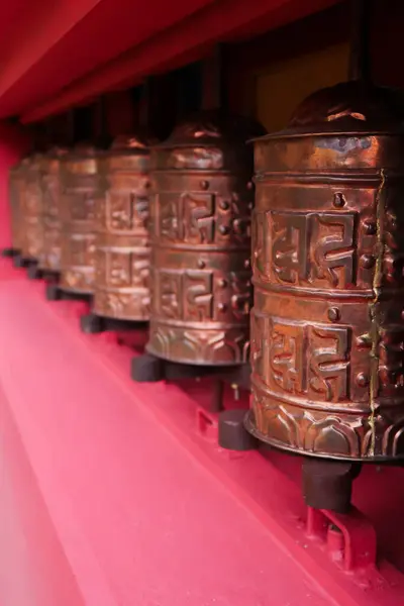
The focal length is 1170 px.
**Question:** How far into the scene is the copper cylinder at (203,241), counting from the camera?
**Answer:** 149.1 cm.

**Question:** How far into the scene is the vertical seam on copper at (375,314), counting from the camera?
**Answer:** 119.3 cm.

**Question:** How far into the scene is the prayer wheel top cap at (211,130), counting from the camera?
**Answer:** 148.6 cm.

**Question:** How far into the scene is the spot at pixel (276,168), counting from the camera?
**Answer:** 123.8 cm.

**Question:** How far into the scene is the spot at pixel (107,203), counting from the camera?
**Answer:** 181.5 cm.

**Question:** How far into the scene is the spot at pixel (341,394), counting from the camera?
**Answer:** 120.4 cm.

